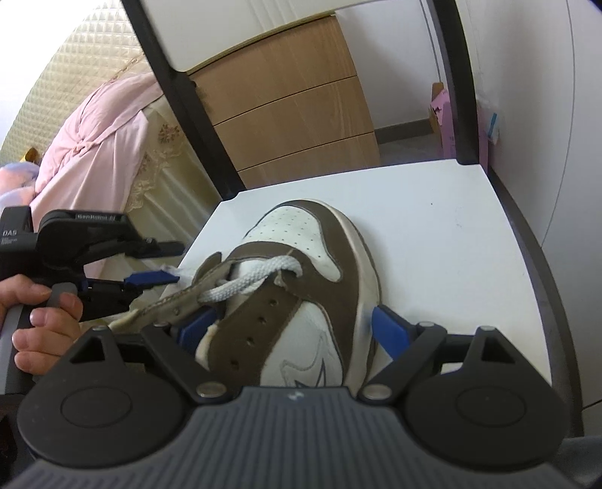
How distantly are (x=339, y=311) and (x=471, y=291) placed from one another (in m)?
0.106

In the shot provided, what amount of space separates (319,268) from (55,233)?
19.8 cm

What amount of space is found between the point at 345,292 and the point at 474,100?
0.762 ft

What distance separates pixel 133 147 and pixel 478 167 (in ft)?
2.195

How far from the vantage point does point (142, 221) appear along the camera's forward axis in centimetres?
56.3

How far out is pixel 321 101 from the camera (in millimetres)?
563

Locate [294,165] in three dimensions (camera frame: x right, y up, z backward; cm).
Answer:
(0.3, 19.5, -69.7)

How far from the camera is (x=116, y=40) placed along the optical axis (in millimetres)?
658

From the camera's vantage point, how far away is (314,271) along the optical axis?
0.146 metres

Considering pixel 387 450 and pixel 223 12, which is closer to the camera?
pixel 387 450

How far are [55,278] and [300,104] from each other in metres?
0.566

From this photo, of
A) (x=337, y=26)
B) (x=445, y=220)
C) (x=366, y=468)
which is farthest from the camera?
(x=337, y=26)

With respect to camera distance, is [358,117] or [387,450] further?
[358,117]

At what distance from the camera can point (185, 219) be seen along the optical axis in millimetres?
692

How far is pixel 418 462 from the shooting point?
3.4 centimetres

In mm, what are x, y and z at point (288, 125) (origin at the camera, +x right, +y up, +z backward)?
(-11, 272, -616)

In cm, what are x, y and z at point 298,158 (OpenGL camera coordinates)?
(1.4, 20.8, -67.9)

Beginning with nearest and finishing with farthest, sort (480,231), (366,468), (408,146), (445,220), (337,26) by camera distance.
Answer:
(366,468) < (480,231) < (445,220) < (337,26) < (408,146)

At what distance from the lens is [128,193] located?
1.717ft

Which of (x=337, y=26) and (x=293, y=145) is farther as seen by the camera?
(x=293, y=145)

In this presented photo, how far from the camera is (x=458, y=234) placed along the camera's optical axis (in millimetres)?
202

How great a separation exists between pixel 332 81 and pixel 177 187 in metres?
0.462

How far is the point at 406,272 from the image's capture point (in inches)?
7.92
